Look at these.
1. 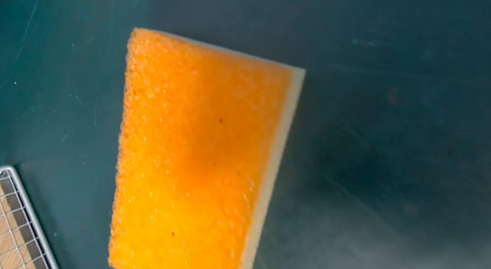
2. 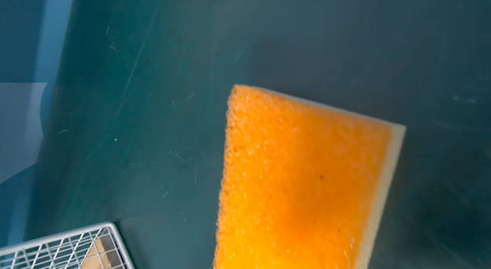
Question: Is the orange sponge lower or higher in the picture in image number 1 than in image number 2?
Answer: Higher

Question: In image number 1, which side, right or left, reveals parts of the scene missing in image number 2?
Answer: Right

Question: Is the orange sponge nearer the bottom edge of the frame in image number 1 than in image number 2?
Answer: No

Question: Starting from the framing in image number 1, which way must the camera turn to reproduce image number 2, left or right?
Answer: Left

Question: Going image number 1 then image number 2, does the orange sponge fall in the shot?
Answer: Yes

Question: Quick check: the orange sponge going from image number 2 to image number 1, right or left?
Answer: Left

